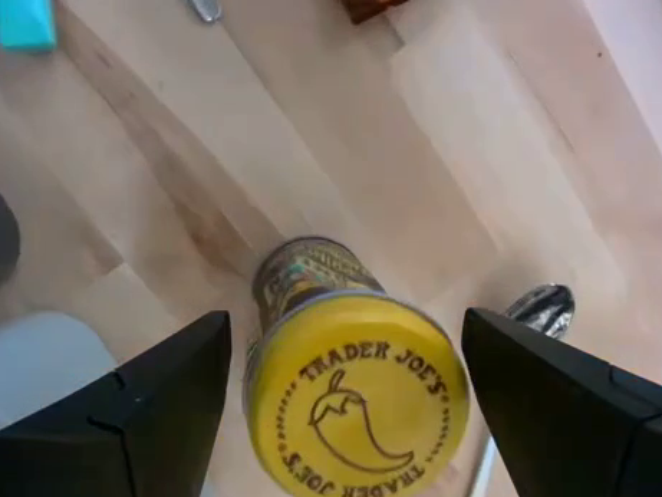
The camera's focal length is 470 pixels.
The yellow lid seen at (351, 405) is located 0.020 meters from the end effector's fingertips.
